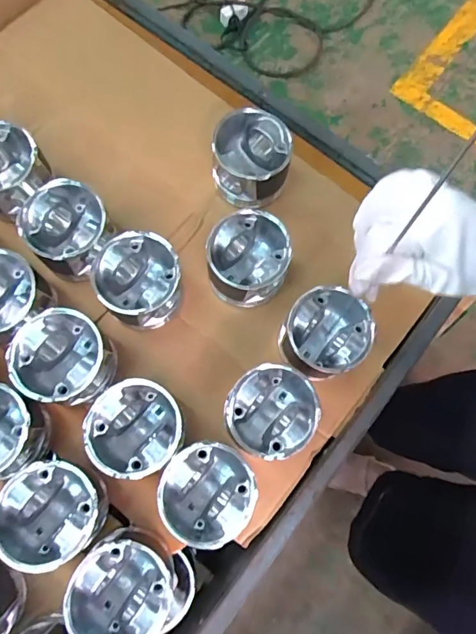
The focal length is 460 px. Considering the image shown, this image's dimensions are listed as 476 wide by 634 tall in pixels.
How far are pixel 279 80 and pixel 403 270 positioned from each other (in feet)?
4.185

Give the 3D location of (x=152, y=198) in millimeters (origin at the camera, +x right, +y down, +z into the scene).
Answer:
(-111, -154, 597)

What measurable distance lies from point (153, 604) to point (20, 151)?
511 millimetres

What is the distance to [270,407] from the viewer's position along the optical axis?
514 millimetres

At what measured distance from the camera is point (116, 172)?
0.593 meters

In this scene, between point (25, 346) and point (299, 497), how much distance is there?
338 millimetres

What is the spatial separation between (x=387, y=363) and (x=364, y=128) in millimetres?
1049

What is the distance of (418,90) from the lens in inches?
56.40

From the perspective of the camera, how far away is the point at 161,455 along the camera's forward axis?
0.450 meters

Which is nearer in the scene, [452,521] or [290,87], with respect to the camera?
[452,521]

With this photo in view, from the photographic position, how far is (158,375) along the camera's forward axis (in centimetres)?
54.6

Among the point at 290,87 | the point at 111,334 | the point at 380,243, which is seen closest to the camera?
the point at 380,243

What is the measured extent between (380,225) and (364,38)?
4.693 feet

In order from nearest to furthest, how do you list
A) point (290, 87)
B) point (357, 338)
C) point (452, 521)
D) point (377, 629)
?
point (357, 338) → point (452, 521) → point (377, 629) → point (290, 87)

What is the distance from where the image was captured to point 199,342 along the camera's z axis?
0.562m

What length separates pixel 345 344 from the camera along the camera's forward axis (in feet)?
1.610

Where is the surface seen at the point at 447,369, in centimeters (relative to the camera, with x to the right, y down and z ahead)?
(56.5, 14.1, 124.0)

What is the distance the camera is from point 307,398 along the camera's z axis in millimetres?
494

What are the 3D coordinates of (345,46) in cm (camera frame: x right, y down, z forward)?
(34.1, -85.7, 145.5)

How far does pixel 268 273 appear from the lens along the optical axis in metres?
0.503

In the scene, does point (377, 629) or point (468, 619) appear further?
point (377, 629)

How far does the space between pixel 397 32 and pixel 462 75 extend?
0.250 meters
